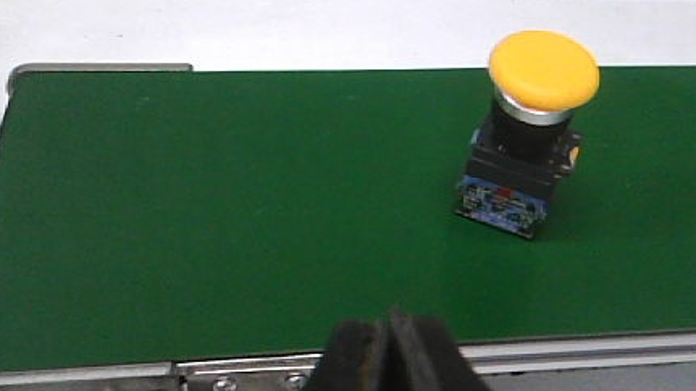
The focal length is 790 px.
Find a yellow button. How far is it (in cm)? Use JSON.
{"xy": [545, 70], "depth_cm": 26.9}
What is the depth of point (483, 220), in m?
0.32
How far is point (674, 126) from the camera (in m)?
0.37
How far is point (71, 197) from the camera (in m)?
0.31
